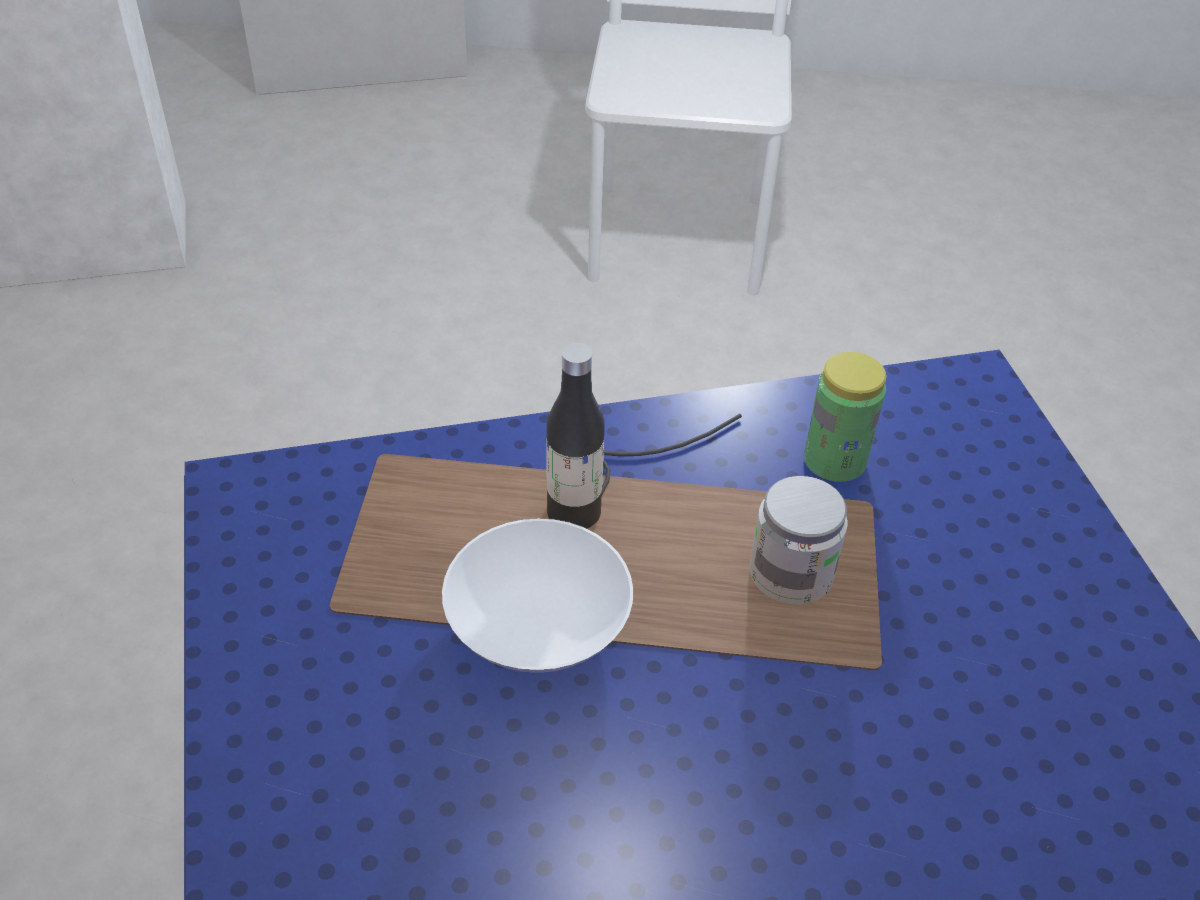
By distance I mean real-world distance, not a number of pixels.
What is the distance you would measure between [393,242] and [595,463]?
1914 mm

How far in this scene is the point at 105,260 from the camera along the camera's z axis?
9.605ft

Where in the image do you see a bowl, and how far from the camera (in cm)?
[537,595], 130.7 cm

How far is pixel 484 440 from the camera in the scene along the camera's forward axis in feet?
4.836

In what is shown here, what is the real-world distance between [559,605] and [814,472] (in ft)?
1.142

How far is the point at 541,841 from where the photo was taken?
1.122m

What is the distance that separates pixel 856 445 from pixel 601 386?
4.522ft

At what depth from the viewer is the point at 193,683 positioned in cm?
122.8

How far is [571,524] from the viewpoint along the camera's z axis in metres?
1.312

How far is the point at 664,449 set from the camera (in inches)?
57.52

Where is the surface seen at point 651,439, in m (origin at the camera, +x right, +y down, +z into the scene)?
(0.061, -0.012, 1.483)

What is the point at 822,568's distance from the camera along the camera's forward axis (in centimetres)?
127.1

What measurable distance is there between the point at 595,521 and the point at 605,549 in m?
0.089

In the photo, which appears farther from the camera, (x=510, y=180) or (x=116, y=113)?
(x=510, y=180)

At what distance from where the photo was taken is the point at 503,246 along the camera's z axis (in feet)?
10.122

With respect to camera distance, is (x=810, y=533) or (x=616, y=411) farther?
(x=616, y=411)

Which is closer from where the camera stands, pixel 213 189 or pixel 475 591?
pixel 475 591

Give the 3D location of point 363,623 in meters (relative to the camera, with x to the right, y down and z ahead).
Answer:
(-0.241, 0.177, 1.284)
